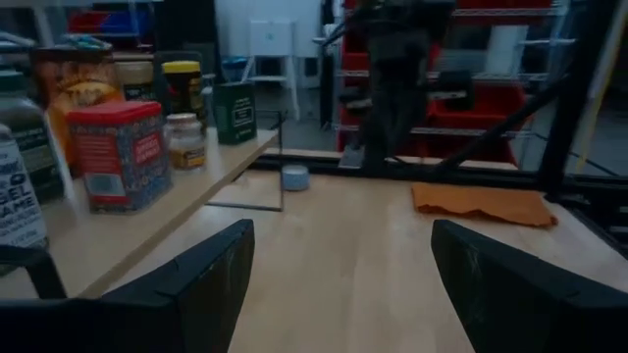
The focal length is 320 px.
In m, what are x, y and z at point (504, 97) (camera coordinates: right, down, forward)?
(1.111, -0.486, 1.855)

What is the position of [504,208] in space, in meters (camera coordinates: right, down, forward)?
(0.349, 0.052, 0.583)

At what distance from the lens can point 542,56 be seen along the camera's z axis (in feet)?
6.960

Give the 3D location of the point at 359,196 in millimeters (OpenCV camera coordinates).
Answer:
(88, 34, 644)

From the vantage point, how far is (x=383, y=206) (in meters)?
0.603

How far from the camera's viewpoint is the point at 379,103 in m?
0.437

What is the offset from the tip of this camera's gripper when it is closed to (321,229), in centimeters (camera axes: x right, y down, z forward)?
(-0.1, 6.4, 41.7)

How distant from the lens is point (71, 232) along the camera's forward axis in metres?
0.235

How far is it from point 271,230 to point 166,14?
12.282 ft

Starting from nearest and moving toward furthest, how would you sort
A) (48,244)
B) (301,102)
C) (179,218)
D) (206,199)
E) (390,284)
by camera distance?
(48,244)
(179,218)
(206,199)
(390,284)
(301,102)

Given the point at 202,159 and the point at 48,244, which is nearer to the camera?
the point at 48,244

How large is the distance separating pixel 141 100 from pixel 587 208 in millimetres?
806

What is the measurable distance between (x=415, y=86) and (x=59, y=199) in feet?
1.350

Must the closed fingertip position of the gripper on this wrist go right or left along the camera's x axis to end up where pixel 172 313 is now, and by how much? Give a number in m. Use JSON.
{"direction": "left", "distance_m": 0.036}

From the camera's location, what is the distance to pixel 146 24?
3544mm

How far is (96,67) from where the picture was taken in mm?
335

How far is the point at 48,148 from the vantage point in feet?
0.868

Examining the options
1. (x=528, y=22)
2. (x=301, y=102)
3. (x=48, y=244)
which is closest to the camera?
(x=48, y=244)

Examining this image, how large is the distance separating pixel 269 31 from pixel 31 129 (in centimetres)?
421.6

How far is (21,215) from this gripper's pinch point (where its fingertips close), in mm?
209

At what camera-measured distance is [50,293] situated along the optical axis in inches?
6.12

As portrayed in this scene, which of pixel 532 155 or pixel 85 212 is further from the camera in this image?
pixel 532 155

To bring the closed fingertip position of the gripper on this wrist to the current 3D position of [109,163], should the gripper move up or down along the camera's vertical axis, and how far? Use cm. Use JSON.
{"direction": "up", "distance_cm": 3.2}

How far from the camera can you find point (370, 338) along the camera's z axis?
328mm

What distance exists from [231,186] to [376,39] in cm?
43.4

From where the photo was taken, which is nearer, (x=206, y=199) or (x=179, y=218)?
(x=179, y=218)

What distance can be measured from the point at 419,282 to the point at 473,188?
0.350m
